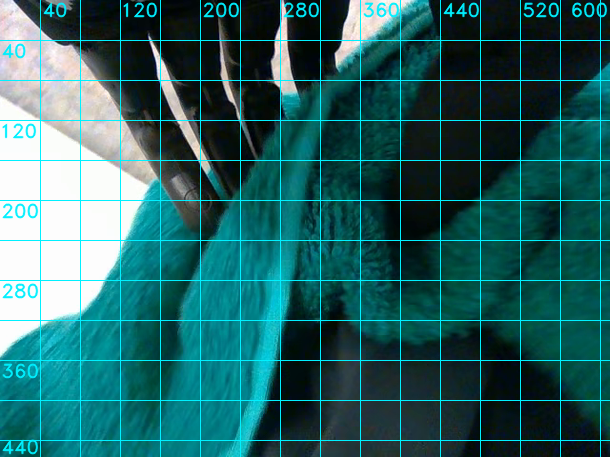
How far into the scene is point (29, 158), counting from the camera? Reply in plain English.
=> The distance between the lens and point (29, 158) is 44.4 cm.
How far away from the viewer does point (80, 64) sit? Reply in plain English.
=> Judging by eye, point (80, 64) is 44.4 cm from the camera.
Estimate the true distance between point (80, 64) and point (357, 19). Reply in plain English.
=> Point (80, 64) and point (357, 19) sit about 34.3 cm from each other.
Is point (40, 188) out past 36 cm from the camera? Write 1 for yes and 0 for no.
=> 1
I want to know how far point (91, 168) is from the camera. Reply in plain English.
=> In this image, the depth of point (91, 168) is roughly 46.2 cm.
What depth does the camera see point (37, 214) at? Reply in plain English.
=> The camera is separated from point (37, 214) by 44.5 cm.
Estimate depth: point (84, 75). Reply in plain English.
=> Along the camera's viewing axis, point (84, 75) is 44.6 cm out.
